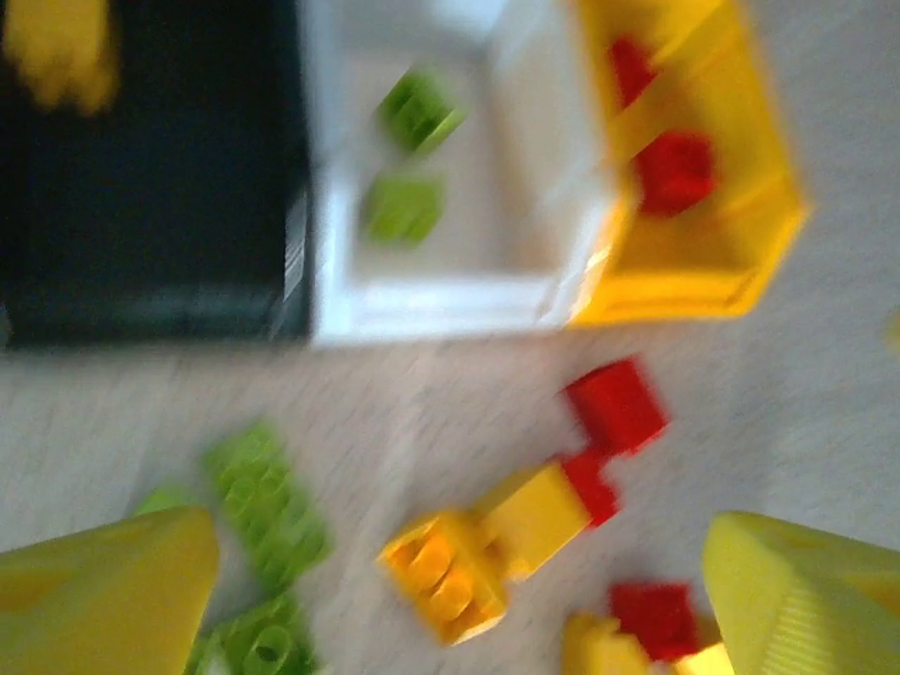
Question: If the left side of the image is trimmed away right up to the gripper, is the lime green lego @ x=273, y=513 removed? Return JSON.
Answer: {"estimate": "yes"}

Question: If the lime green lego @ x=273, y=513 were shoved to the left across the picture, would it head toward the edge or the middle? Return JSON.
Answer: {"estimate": "the edge"}

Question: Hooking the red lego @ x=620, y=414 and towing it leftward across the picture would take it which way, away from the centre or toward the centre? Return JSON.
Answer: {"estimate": "toward the centre"}

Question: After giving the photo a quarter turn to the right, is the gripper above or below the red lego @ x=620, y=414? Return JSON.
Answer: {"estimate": "above"}

